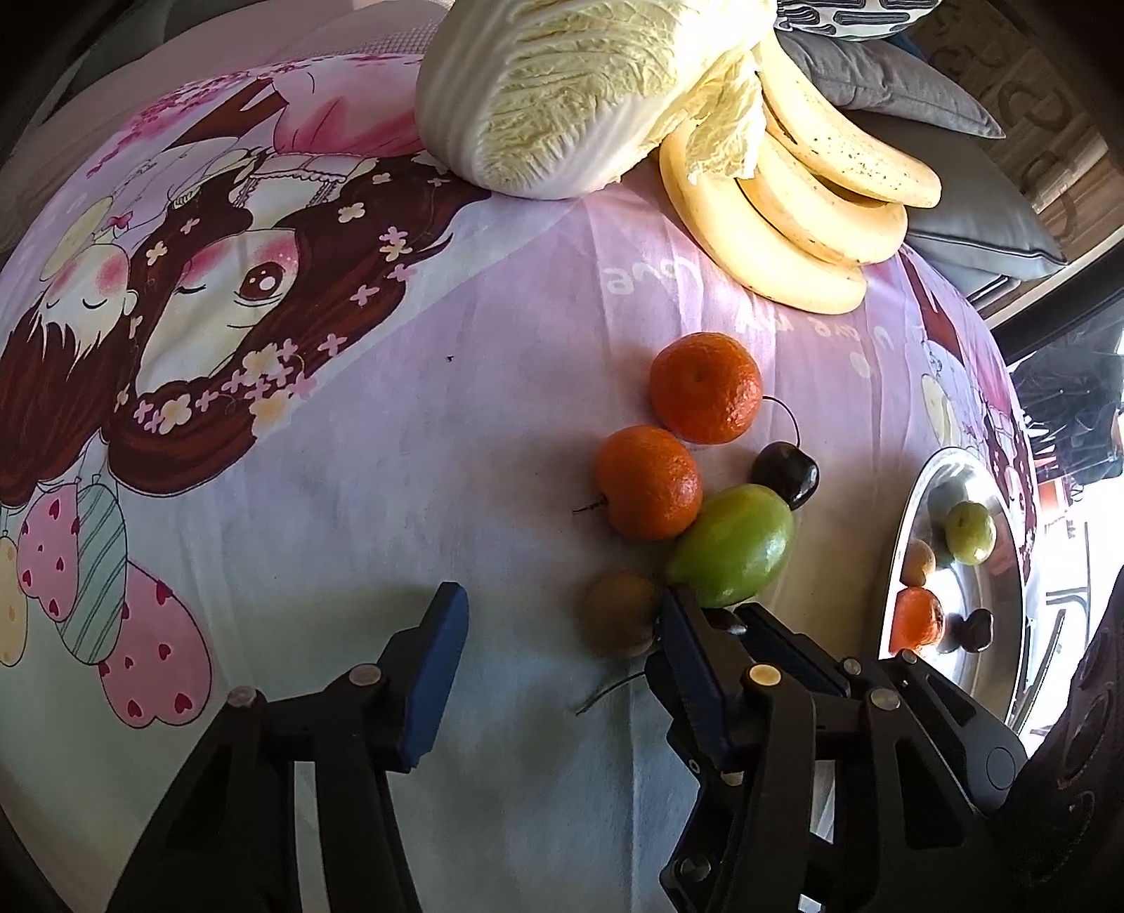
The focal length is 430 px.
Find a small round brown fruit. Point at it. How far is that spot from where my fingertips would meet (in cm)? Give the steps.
Where the fingertips would meet: pixel (559, 595), depth: about 13.1 cm
Small round brown fruit: pixel (618, 607), depth: about 11.9 cm
Forward = object depth - fingertip depth = 11.9 - 13.1 = -1.2 cm
Right of the fingertips: about 1.7 cm
Down from the fingertips: about 0.1 cm
Total distance = sqrt(forward^2 + right^2 + down^2) = sqrt((-1.2)^2 + 1.7^2 + 0.1^2) = 2.1 cm
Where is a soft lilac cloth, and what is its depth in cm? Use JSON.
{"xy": [341, 378], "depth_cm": 13.1}
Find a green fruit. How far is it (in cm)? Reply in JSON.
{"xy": [735, 546], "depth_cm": 12.0}
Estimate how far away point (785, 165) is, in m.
0.135
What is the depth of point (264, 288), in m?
0.130
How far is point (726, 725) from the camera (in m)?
0.064
